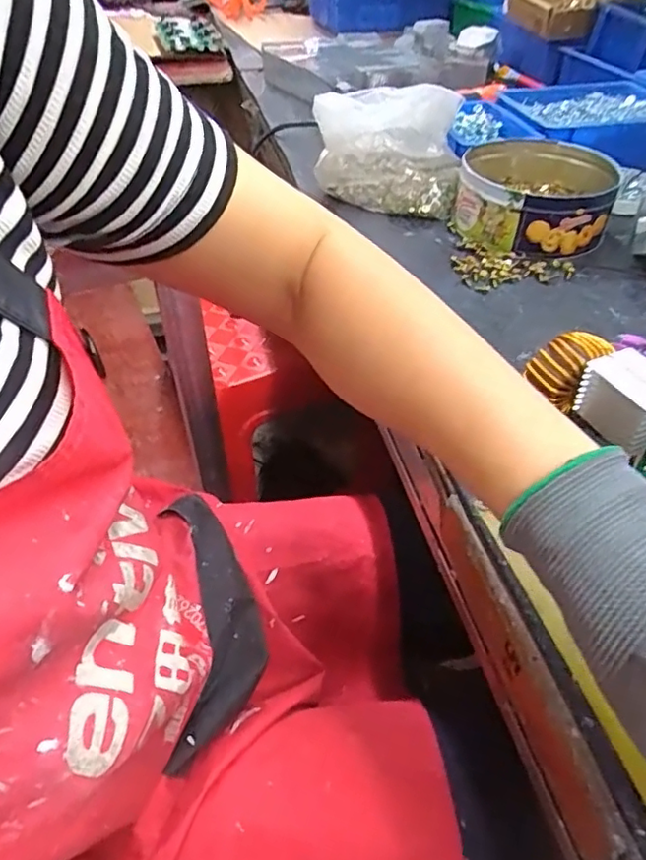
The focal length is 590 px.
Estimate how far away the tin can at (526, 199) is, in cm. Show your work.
Edges: (455, 196), (616, 196)
Actual size ≈ 15.7 cm
Apparent size = 616 - 455 = 161 px
Distance = focal length * actual size / apparent size = 590 * 15.7 / 161 = 57.5 cm
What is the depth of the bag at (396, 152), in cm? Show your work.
Edges: (315, 165), (459, 165)
Actual size ≈ 14.6 cm
Apparent size = 459 - 315 = 144 px
Distance = focal length * actual size / apparent size = 590 * 14.6 / 144 = 59.8 cm
